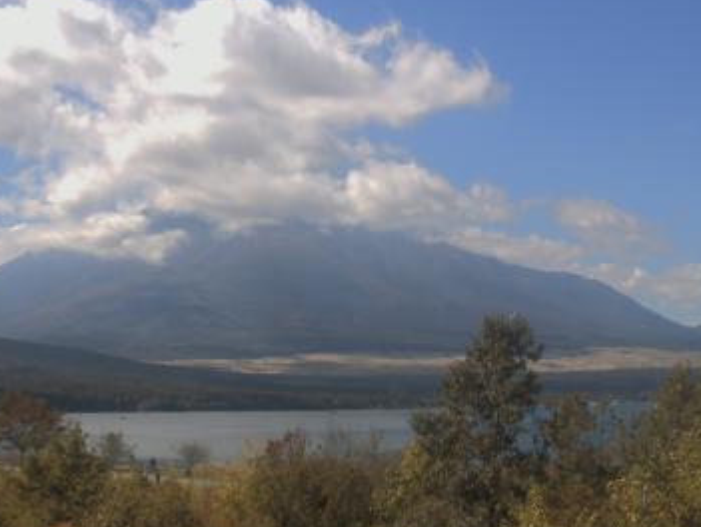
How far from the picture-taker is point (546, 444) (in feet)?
143

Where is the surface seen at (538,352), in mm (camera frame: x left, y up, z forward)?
(-7187, -3418, 44606)

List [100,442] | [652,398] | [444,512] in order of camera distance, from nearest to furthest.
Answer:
[444,512]
[100,442]
[652,398]

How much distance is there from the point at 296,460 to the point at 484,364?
26.1 ft

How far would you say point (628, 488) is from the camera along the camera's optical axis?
47.9ft

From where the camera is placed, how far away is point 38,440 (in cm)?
4130

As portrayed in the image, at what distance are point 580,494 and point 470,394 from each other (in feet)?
23.2

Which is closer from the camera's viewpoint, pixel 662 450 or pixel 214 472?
pixel 662 450

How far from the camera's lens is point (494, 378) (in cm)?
4322

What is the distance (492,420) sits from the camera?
42.5 m

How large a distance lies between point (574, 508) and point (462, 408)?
44.9ft

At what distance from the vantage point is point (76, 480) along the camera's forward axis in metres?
31.1

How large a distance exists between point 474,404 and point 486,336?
280 centimetres

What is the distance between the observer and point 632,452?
33213mm

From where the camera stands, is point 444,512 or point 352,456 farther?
point 352,456

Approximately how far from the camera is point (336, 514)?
38522 millimetres

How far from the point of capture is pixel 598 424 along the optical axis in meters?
44.8

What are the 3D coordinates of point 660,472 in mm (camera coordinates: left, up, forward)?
(-3728, -2522, 14164)

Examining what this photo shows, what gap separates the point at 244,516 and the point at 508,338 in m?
12.8

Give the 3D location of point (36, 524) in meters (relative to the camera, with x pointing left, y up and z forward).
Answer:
(7.87, -6.55, 28.37)

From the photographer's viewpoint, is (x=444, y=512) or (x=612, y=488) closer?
(x=612, y=488)

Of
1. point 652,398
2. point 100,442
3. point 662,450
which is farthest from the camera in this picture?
point 652,398

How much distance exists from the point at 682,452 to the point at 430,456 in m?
27.1
